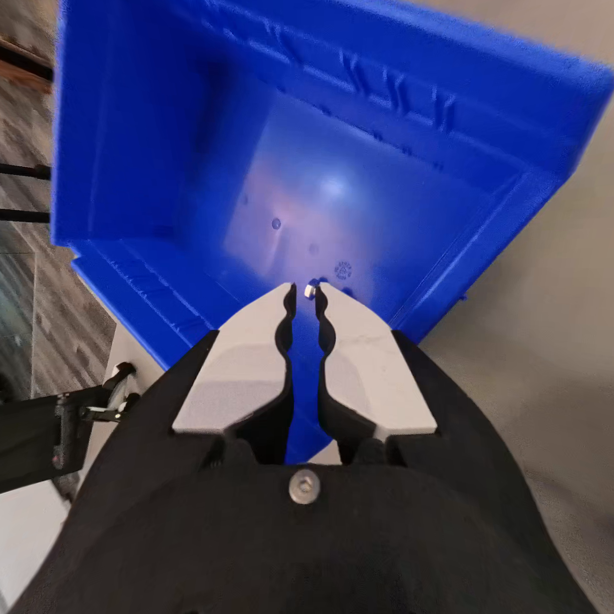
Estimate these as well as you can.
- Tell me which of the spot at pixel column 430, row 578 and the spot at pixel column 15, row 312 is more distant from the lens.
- The spot at pixel column 15, row 312.
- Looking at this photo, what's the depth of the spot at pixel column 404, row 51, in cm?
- 9.3 cm.
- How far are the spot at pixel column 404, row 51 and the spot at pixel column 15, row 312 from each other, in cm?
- 439.6 cm.
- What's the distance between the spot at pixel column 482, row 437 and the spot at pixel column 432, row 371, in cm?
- 2.1 cm.
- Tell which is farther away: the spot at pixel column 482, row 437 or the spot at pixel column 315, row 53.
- The spot at pixel column 315, row 53.
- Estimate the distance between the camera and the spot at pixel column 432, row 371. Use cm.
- 7.8 cm.
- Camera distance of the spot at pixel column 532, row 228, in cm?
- 15.3 cm.
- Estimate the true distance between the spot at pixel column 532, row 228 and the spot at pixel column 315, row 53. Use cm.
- 15.4 cm.
